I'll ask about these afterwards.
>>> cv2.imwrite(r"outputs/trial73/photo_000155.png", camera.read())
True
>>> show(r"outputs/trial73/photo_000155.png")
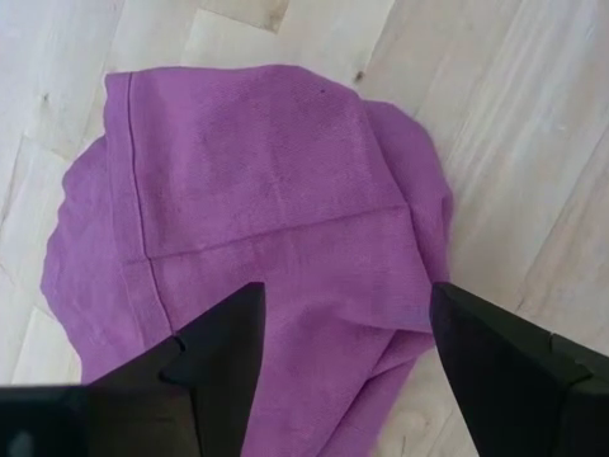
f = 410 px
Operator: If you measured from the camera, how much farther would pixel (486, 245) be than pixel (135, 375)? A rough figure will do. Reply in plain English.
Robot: I'd say 103 millimetres.
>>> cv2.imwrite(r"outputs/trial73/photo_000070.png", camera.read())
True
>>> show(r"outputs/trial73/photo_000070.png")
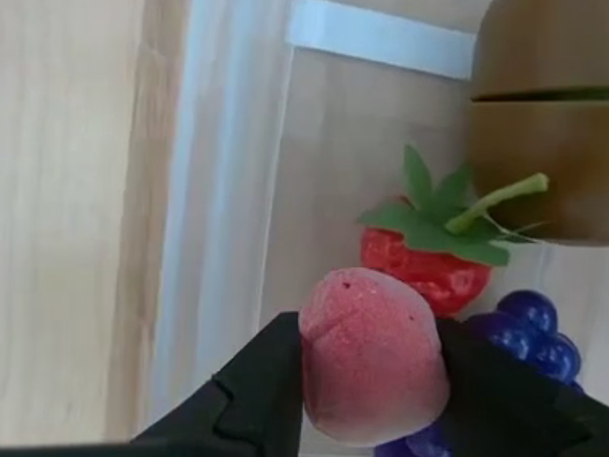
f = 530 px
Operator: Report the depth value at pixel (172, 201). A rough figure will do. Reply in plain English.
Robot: Pixel (172, 201) sits about 130 millimetres away.
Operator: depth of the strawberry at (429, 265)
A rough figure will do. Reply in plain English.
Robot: Approximately 113 millimetres.
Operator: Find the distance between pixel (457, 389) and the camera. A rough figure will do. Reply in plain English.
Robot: That's 87 millimetres.
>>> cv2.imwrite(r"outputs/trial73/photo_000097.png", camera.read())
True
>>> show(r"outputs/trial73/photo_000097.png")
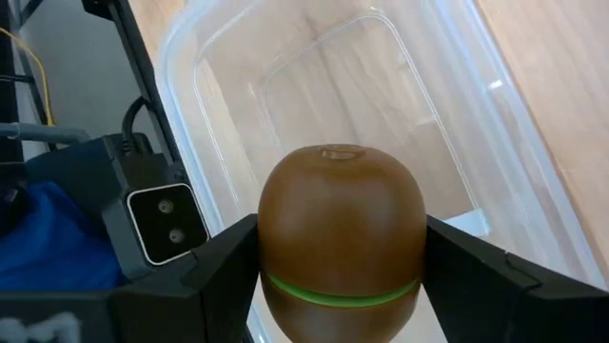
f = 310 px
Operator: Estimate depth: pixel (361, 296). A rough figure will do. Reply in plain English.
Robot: Looks like 82 millimetres.
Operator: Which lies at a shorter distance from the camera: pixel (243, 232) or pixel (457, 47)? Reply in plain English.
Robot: Pixel (243, 232), it seems.
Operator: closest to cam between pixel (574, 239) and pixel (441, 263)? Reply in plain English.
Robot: Closer: pixel (441, 263)
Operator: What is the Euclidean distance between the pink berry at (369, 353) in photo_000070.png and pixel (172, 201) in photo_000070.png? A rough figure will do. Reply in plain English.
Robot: 67 millimetres
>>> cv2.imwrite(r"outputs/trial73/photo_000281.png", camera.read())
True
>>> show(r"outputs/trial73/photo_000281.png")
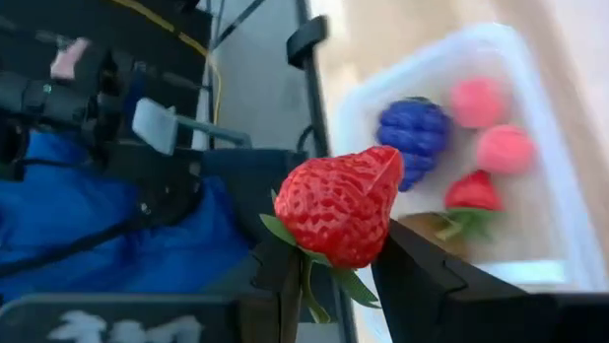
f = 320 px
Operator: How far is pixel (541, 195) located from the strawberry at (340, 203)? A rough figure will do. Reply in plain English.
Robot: 168 millimetres
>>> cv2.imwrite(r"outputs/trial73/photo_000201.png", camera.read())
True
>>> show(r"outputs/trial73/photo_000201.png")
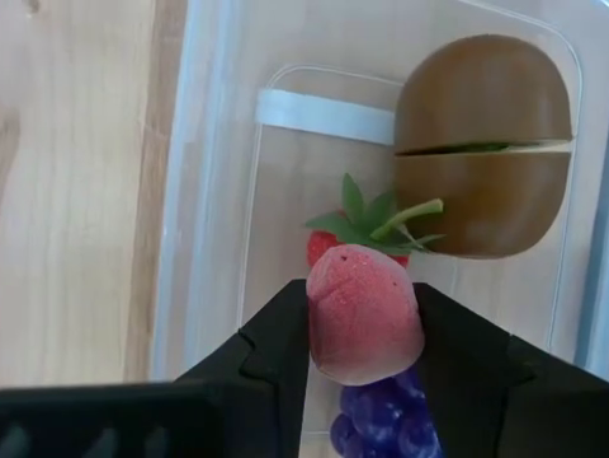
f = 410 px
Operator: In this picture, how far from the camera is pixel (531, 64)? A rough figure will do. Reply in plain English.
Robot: Roughly 108 millimetres from the viewpoint.
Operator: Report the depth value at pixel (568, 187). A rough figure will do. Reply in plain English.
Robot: Roughly 164 millimetres.
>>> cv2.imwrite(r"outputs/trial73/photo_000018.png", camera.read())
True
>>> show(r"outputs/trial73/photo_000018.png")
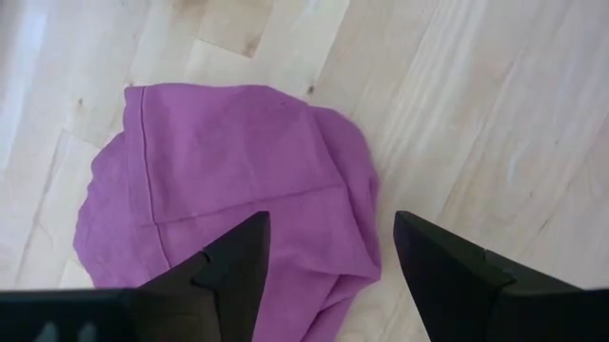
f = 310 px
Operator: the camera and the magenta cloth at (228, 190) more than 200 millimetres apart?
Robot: no
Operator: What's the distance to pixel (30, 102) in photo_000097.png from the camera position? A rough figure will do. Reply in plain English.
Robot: The camera is 1798 millimetres from pixel (30, 102) in photo_000097.png.
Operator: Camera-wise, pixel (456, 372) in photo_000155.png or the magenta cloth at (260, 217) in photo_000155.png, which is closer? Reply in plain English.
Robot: Pixel (456, 372) in photo_000155.png sits closer.
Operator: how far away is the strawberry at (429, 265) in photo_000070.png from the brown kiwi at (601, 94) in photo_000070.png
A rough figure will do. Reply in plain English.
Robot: About 49 millimetres apart.
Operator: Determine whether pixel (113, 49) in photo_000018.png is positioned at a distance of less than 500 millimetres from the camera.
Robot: yes
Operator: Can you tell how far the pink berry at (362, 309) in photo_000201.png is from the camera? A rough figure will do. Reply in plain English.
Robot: Close to 89 millimetres.
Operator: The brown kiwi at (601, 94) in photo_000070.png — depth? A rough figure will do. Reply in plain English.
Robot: Maybe 104 millimetres.
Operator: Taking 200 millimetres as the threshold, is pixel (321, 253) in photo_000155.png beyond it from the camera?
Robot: no
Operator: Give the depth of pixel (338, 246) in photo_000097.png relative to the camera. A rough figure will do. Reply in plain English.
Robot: I'd say 80 millimetres.
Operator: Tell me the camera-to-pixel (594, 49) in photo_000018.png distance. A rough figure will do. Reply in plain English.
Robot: Its depth is about 148 millimetres.
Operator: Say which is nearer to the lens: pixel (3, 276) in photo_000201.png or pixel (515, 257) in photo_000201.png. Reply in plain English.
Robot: Pixel (3, 276) in photo_000201.png is in front.
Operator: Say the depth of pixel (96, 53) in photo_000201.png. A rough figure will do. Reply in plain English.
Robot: Looks like 127 millimetres.
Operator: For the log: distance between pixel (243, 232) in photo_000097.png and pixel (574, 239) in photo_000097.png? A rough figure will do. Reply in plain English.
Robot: It comes to 136 millimetres.
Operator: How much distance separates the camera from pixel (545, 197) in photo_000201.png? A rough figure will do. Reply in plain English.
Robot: Its depth is about 111 millimetres.
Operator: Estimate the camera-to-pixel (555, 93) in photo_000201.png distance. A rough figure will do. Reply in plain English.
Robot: 108 millimetres.
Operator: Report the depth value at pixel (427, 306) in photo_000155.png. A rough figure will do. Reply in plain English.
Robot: About 148 millimetres from the camera.
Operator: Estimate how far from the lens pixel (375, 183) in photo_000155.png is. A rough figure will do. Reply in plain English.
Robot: 152 millimetres or so.
